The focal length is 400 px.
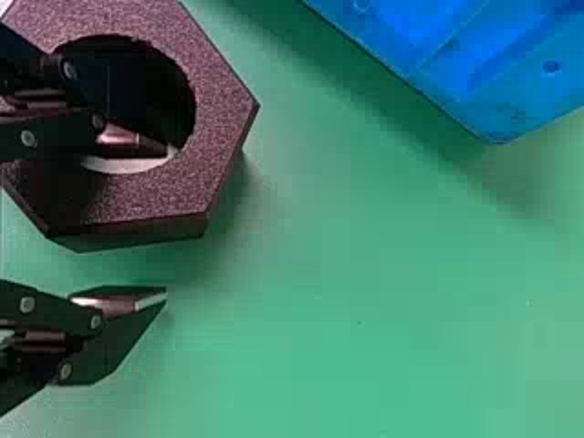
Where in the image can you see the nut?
(219, 114)

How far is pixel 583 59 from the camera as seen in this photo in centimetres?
16.0

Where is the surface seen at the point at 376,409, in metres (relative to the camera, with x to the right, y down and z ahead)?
(0.043, 0.097, 0.196)

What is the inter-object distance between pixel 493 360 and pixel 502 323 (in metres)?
0.022

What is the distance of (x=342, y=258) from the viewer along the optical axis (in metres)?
0.206

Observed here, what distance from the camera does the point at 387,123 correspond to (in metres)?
0.228

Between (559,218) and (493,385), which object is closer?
(493,385)

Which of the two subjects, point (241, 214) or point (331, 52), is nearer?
point (241, 214)

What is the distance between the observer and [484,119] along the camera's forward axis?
0.721ft

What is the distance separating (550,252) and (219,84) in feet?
0.752

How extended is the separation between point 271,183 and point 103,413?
0.124m

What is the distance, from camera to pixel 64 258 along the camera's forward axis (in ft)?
0.576

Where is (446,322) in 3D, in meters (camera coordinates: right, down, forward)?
(0.087, 0.058, 0.214)

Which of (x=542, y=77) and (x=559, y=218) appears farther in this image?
(x=559, y=218)

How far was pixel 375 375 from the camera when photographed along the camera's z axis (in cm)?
19.9

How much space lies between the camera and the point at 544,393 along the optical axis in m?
0.222

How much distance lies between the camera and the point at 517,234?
0.238 m

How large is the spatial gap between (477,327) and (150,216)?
0.187 metres
